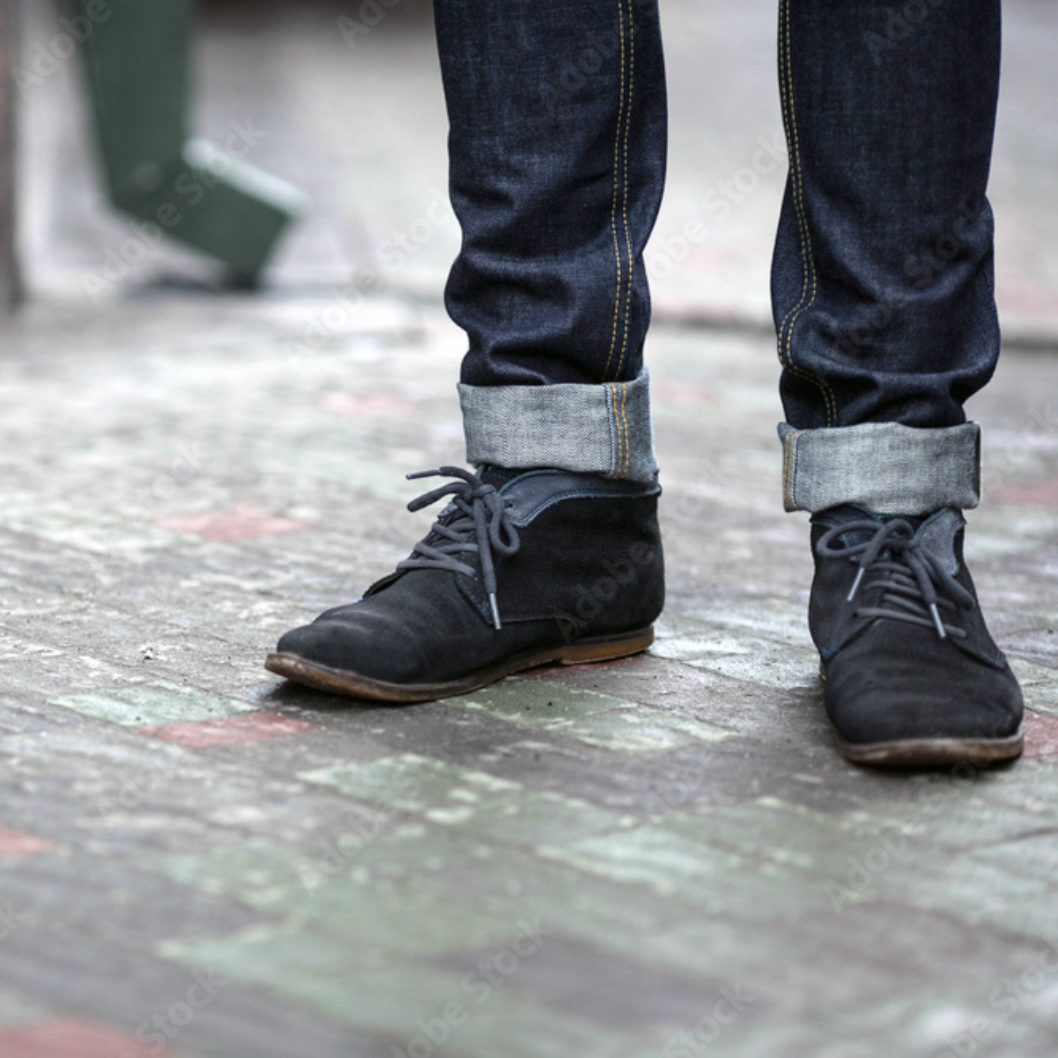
What would a ruler say the black suede shoe at (494, 590) is, lengthwise? 0.30 m
how far away is the rolled jean cuff at (881, 467) from the camera in this shot 2.00 m
Could you work out the distance between the rolled jean cuff at (881, 467) and the shoe toe cap at (920, 697)? 0.20 m
How far away does the shoe toe cap at (920, 697) sit from the point where this was shot? 1.87 m
What size is the shoe sole at (456, 686) along its longest edge? 0.27 m
